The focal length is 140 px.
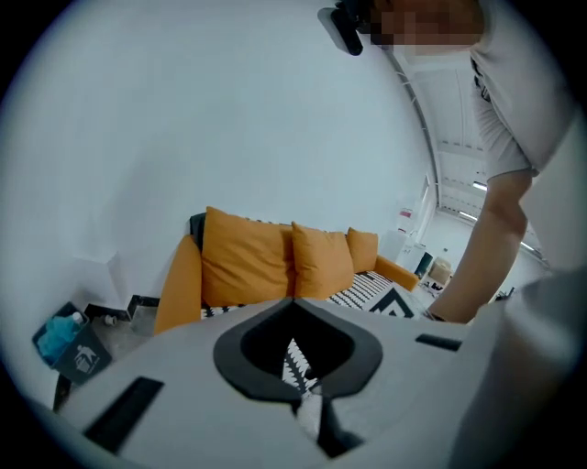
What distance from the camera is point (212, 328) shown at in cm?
6.1

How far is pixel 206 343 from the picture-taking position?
0.049m

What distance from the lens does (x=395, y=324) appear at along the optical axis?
0.055 metres

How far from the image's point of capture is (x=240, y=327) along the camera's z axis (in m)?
0.065

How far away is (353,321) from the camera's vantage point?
66mm
